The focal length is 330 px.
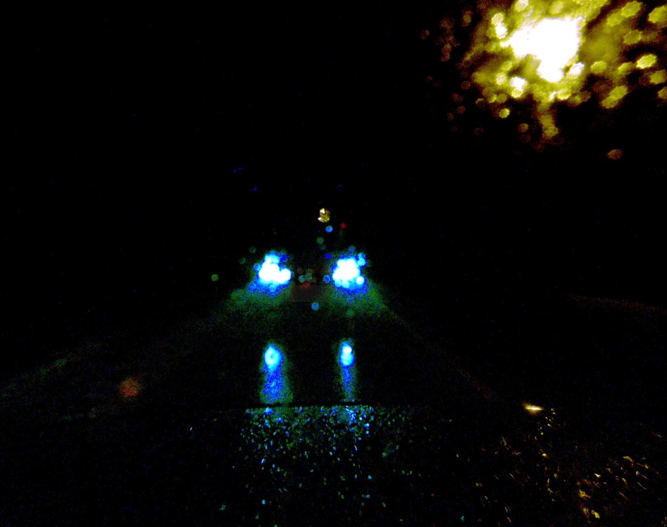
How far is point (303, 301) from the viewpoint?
6.04 metres

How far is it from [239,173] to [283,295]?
3785 centimetres

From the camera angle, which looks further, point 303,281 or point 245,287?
point 245,287

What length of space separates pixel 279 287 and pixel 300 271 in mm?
512

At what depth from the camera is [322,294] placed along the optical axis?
604cm

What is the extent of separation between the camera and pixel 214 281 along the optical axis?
38.7ft

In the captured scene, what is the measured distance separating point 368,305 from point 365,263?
453 inches

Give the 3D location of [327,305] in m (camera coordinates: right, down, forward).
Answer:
(-0.11, 0.78, 6.18)

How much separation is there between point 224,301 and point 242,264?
9549 millimetres

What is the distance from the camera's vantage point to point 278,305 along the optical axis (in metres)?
6.07

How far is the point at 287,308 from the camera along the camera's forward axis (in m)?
6.01

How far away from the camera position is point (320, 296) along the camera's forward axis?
6014 millimetres

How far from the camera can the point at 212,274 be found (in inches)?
523

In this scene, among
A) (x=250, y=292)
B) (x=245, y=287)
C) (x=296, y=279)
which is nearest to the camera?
(x=296, y=279)

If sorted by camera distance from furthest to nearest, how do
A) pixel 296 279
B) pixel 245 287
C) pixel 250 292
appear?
pixel 245 287
pixel 250 292
pixel 296 279

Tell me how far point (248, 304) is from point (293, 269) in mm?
2258

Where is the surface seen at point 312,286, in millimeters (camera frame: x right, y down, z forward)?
(-387, 429, 6187)

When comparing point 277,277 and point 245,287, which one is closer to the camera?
point 277,277

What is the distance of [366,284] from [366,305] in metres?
3.36

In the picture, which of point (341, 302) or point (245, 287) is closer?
point (341, 302)

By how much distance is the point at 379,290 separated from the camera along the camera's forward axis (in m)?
9.99

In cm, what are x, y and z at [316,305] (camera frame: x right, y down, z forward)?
(-32, 79, 622)

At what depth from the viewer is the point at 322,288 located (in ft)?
20.8
